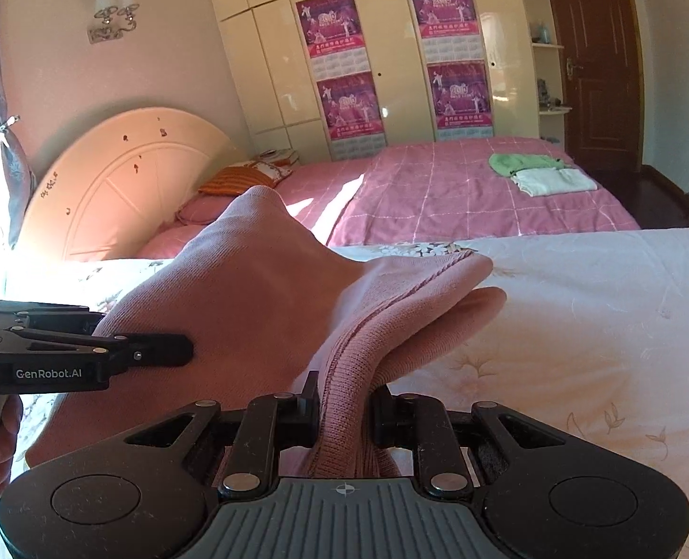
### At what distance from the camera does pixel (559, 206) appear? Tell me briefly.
Pixel (559, 206) lies at roughly 93.0cm from the camera.

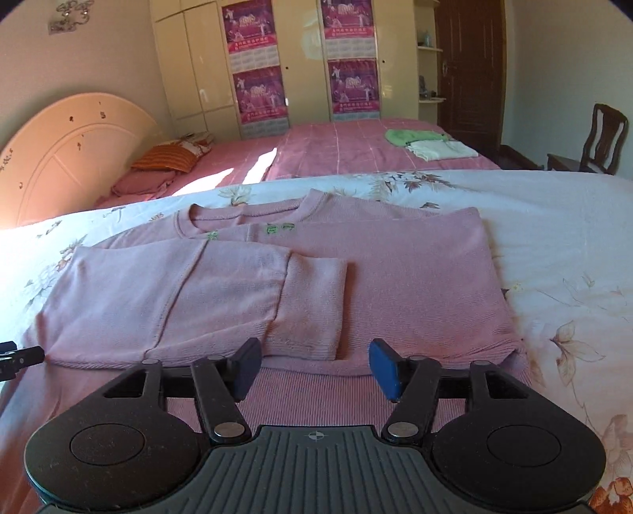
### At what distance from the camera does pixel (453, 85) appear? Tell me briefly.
Pixel (453, 85) lies at roughly 224.5cm from the camera.

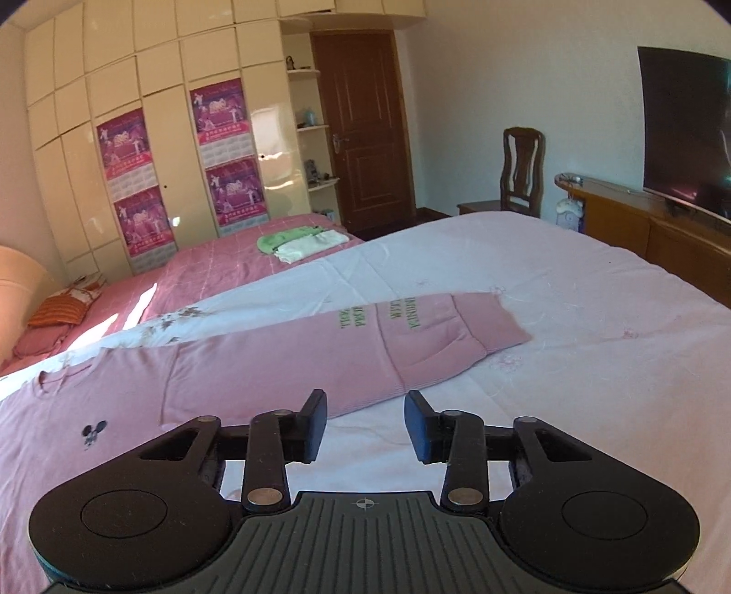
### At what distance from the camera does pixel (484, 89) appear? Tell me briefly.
Pixel (484, 89) lies at roughly 196.6cm from the camera.

